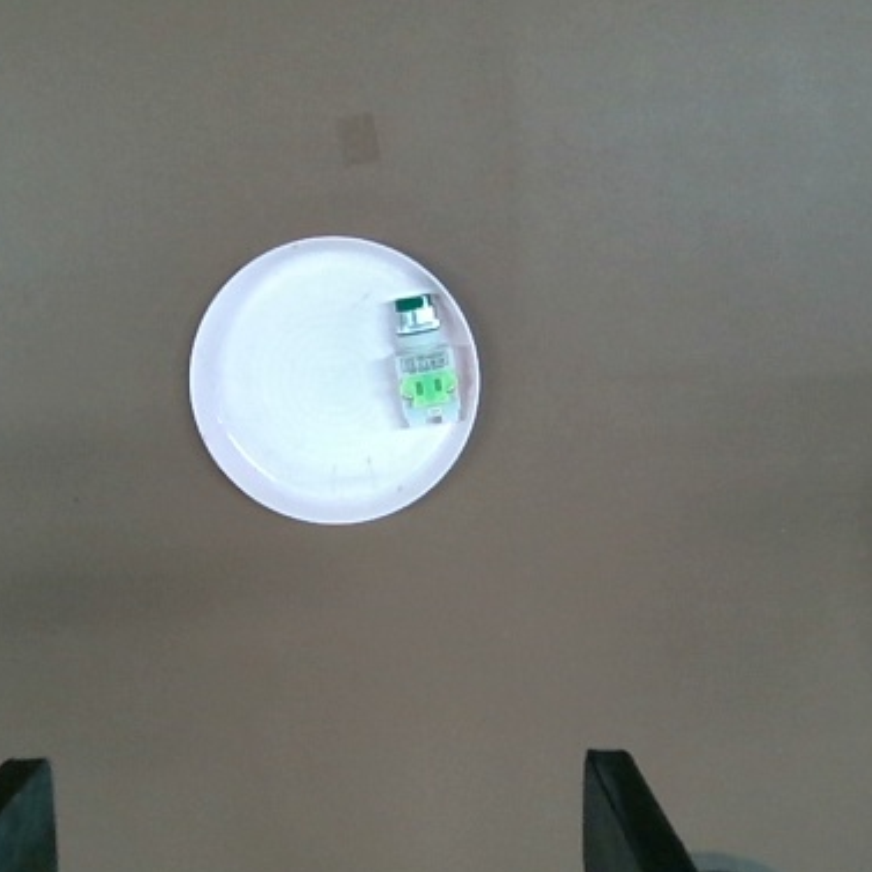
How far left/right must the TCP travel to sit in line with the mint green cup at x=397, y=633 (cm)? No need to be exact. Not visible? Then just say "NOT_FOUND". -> NOT_FOUND
In the wrist camera's image, what's the vertical gap between the white plate at x=294, y=389 and the gripper's pointing direction (cm)? No need to be exact. Not visible? Then just say "NOT_FOUND". -> Up 5 cm
